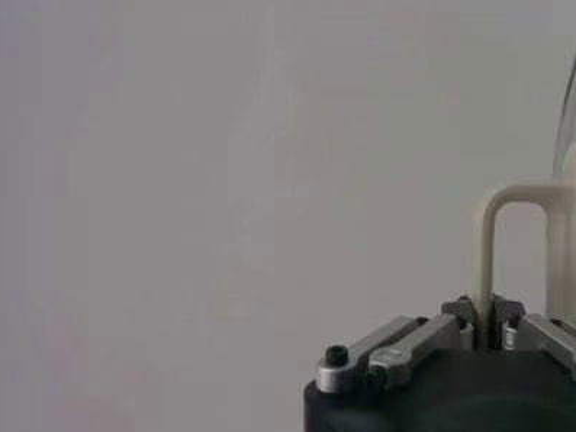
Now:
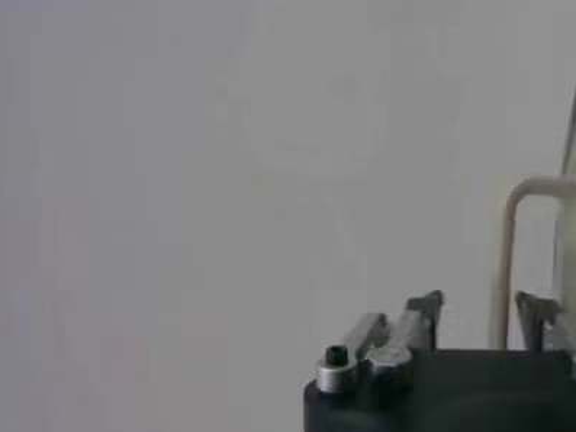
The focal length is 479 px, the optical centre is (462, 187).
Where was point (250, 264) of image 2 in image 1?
[315, 128]
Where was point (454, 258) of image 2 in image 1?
[503, 116]
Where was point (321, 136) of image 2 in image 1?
[374, 9]
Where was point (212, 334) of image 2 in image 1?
[286, 191]
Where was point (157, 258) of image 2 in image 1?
[231, 126]
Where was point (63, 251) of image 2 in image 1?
[147, 122]
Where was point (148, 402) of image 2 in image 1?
[234, 251]
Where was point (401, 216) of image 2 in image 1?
[452, 80]
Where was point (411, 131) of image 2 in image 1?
out of view
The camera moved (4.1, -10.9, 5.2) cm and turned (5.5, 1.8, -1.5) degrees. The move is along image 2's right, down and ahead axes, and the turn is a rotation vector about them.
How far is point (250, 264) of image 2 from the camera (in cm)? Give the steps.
In image 1: (315, 128)
Lens distortion: small
Corrected for the turn = (315, 128) rotated by (-5.5, -1.8, 1.5) degrees = (301, 170)
Parallax in y = 170 − 264 = -94 px
Pixels from centre = 170 − 187 = -17 px
Depth = (focal length × move down − pixels from centre × move ahead) / parallax = (479 × (-10.9) − (-17) × 5.2) / (-94) = (-5221.1 − (-88.4)) / (-94) = -5132.7 / (-94) = 54.6 cm
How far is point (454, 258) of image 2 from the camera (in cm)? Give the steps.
In image 1: (503, 116)
Lens distortion: small
Corrected for the turn = (503, 116) rotated by (-5.5, -1.8, 1.5) degrees = (489, 163)
Parallax in y = 163 − 258 = -95 px
Pixels from centre = 163 − 187 = -24 px
Depth = (focal length × move down − pixels from centre × move ahead) / parallax = (479 × (-10.9) − (-24) × 5.2) / (-95) = (-5221.1 − (-124.8)) / (-95) = -5096.3 / (-95) = 53.6 cm
